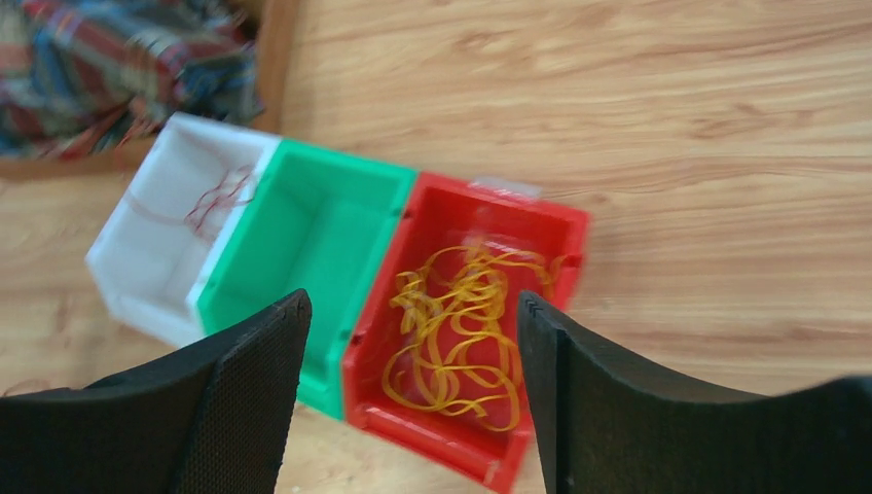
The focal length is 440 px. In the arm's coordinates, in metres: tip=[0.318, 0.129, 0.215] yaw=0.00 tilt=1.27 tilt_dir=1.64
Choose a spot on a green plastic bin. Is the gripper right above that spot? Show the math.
Green plastic bin: pixel (310, 241)
Going straight down, the gripper lands at: (481, 371)
Error right in the picture ≈ -0.151 m
Error up in the picture ≈ 0.117 m
Picture right, in the arm's axes = (cos(yaw), sin(yaw)) = (cos(0.00), sin(0.00)) = (1.000, 0.000)
Picture up, in the arm's axes = (-sin(yaw), cos(yaw)) = (0.000, 1.000)
Move = error right × picture right + error up × picture up = -0.151 × (1.000, 0.000) + 0.117 × (0.000, 1.000) = (-0.151, 0.117) m
Target = tip + move = (0.318, 0.129) + (-0.151, 0.117) = (0.167, 0.246) m
Length of the move = √((-0.151)² + 0.117²) = 0.191 m
Lined up (within 0.02 m)? 0.191 ≥ 0.02, so no
